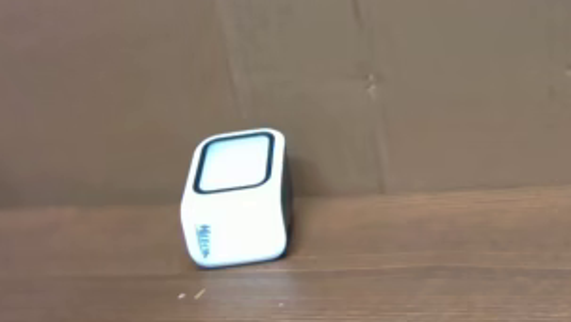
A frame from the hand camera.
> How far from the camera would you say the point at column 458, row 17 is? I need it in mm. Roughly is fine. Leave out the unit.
560
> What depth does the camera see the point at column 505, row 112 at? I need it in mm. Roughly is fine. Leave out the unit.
571
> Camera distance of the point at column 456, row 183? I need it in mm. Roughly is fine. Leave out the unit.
615
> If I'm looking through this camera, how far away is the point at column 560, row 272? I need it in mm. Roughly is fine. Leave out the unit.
435
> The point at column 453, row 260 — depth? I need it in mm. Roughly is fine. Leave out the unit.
486
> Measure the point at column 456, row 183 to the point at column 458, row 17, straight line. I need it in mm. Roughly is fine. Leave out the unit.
166
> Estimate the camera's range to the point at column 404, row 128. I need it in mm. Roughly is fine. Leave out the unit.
618
